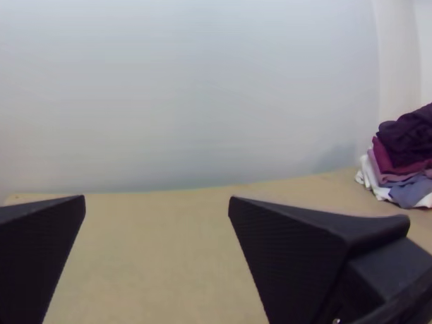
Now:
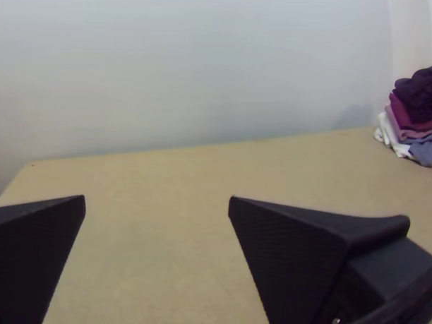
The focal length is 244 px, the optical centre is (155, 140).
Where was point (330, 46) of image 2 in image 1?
[314, 91]
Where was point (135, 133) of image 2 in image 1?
[117, 175]
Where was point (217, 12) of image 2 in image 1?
[204, 59]
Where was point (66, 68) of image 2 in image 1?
[53, 107]
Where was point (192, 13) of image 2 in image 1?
[180, 59]
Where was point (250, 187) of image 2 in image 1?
[225, 236]
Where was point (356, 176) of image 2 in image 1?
hidden
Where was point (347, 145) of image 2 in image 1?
[326, 190]
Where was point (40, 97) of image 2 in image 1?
[27, 133]
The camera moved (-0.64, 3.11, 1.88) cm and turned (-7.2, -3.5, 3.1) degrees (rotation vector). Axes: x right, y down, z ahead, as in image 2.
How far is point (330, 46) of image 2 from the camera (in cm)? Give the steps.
Same point in image 1: (314, 91)
Lens distortion: too large to triangulate
Estimated depth ≈ 57.9 cm
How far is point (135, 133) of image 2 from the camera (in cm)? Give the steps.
Same point in image 1: (117, 175)
Lens distortion: small
Without the rotation = (117, 175) rotated by (7.2, 3.5, -3.1) degrees = (134, 146)
Shift in y = 146 - 133 = 13 px
Pixels from centre = 146 - 140 = 6 px
Depth = (focal length * move down - pixels from centre * move ahead) / shift = (244 * 3.11 - 6 * 1.88) / 13 = (758.84 - 11.28) / 13 = 747.56 / 13 = 57.5 cm
